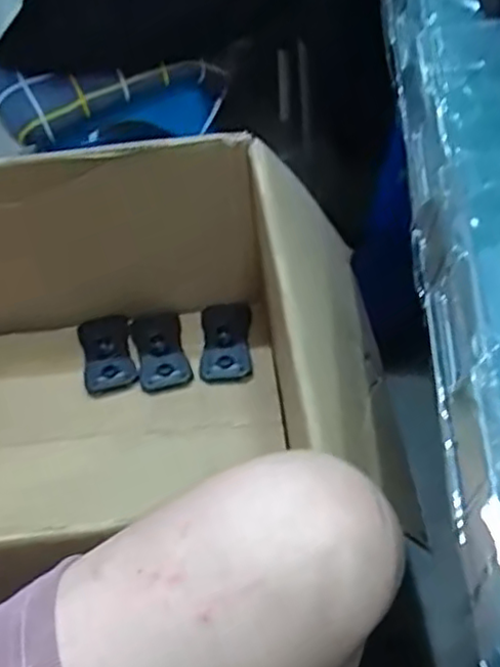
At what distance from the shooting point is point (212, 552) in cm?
27.1

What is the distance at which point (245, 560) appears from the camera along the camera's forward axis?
0.873ft

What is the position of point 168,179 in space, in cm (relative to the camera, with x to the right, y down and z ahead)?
(-8.1, -15.1, 71.9)

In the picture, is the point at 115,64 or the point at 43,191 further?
the point at 115,64

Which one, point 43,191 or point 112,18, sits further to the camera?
point 112,18

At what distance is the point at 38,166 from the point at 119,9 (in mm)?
255

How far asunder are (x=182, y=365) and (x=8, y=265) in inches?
8.89

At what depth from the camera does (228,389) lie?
30.95 inches

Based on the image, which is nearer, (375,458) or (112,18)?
(375,458)

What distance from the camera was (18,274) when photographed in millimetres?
817

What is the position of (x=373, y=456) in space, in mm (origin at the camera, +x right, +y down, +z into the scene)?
(96, 97, 524)

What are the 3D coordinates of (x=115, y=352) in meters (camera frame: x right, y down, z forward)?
(-0.158, 0.025, 0.814)

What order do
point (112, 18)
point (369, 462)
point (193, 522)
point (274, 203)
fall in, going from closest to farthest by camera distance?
point (193, 522) → point (369, 462) → point (274, 203) → point (112, 18)

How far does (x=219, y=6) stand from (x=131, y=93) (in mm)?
166

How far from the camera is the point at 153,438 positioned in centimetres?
75.9

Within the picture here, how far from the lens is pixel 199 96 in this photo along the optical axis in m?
1.09

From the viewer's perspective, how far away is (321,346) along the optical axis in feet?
1.85

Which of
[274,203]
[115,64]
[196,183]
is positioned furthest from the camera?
[115,64]

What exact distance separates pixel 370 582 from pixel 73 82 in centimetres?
87.1

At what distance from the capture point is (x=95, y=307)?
0.87 meters

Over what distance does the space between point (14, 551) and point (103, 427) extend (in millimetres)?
332

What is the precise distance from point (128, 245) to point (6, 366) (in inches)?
8.20

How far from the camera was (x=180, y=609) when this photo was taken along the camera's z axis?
26.0cm
